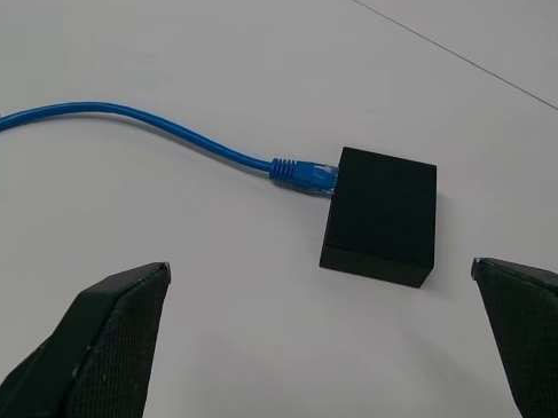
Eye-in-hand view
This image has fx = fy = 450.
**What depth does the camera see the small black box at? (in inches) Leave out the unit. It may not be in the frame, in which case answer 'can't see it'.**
6.7

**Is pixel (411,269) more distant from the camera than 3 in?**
Yes.

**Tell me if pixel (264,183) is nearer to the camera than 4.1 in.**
No.

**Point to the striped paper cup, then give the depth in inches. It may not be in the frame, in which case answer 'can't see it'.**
can't see it

